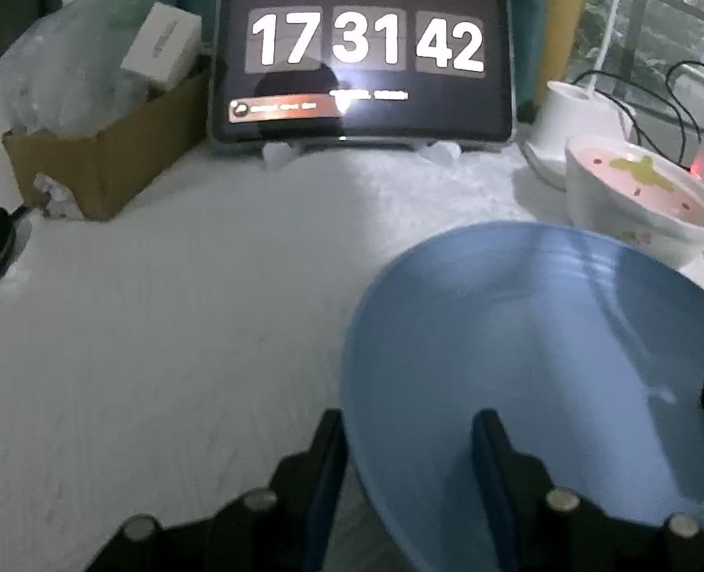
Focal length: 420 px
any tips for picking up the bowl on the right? Grip it gently by the rim and keep it level so it doesn't slip or tip.
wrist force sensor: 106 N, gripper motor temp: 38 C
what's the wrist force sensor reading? The wrist force sensor reads 106 N.
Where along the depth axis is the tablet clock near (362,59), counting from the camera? Around 29.3 centimetres
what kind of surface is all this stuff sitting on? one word Table
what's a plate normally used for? It's normally used for serving or holding food.
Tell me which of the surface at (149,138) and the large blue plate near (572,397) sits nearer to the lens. The large blue plate near (572,397)
